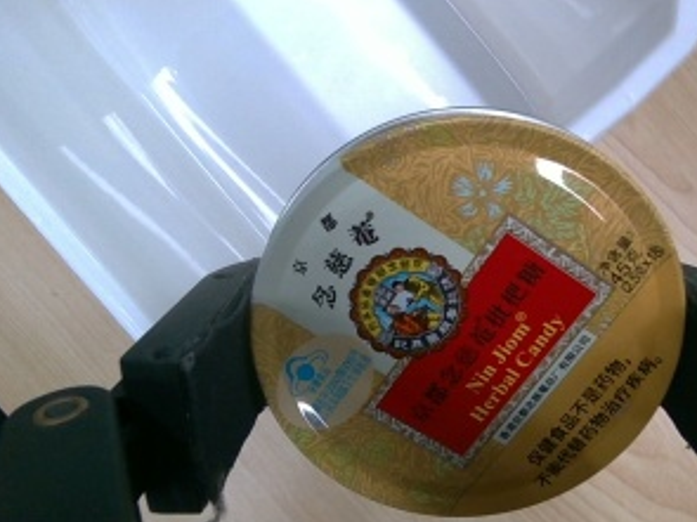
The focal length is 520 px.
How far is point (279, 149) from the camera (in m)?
0.260
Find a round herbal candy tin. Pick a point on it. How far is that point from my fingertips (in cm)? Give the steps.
Where the fingertips would meet: at (455, 291), depth ≈ 11.2 cm
Round herbal candy tin: at (466, 310), depth ≈ 6.9 cm
Forward = object depth − fingertip depth = 6.9 − 11.2 = -4.3 cm
Right of the fingertips ≈ -0.2 cm
Down from the fingertips ≈ 0.0 cm
Total distance = √(forward² + right² + down²) = √((-4.3)² + (-0.2)² + 0.0²) = 4.3 cm
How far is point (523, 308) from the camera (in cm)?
6.9
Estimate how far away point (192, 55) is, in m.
0.258
